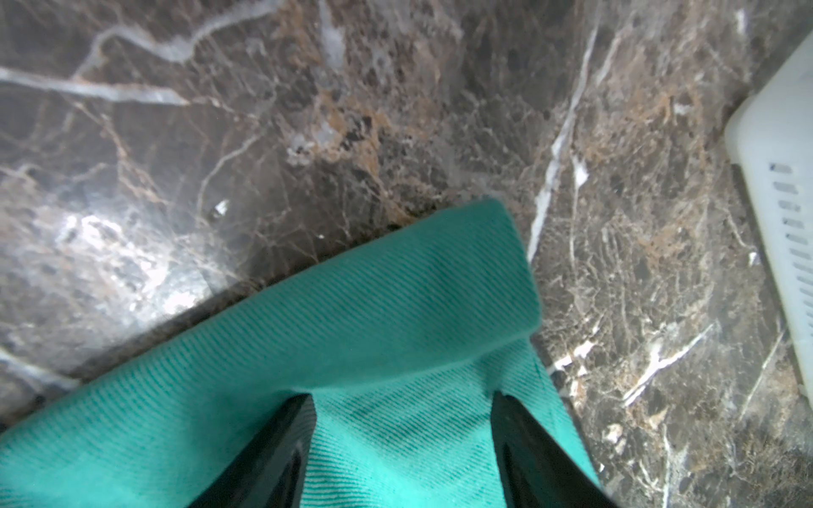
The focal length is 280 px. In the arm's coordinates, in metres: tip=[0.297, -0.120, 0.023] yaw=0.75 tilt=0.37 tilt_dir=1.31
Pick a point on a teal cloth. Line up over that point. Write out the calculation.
Teal cloth: pixel (396, 330)
Spot straight below the gripper: (397, 400)
Gap right in the image ≈ -0.002 m
Gap up in the image ≈ 0.028 m
Image right, in the arm's axes = (cos(yaw), sin(yaw)) = (cos(0.75), sin(0.75)) = (0.732, 0.682)
Image up, in the arm's axes = (-sin(yaw), cos(yaw)) = (-0.682, 0.732)
Move = gap right · image right + gap up · image up = -0.002 · (0.732, 0.682) + 0.028 · (-0.682, 0.732) = (-0.021, 0.019) m
Goal = tip + move = (0.297, -0.120) + (-0.021, 0.019) = (0.276, -0.101) m
Distance to move = √((-0.021)² + 0.019²) = 0.028 m
Lined up already (within 0.02 m)? 0.028 ≥ 0.02, so no
